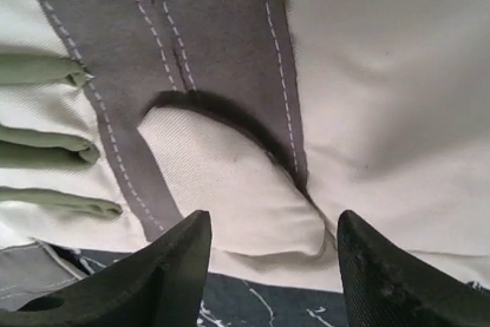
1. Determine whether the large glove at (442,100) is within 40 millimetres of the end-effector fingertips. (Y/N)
N
